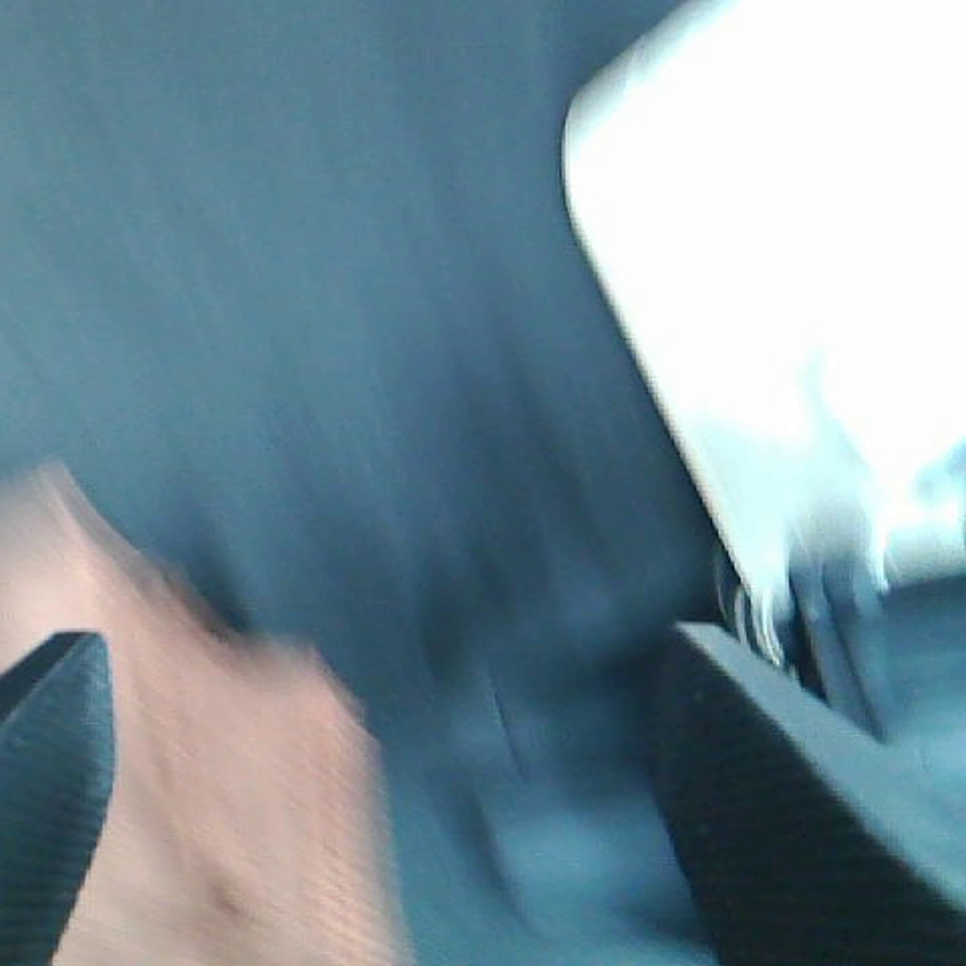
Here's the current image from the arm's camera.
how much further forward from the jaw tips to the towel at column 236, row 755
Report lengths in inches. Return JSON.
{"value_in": 5}
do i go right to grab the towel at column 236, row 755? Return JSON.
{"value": false}
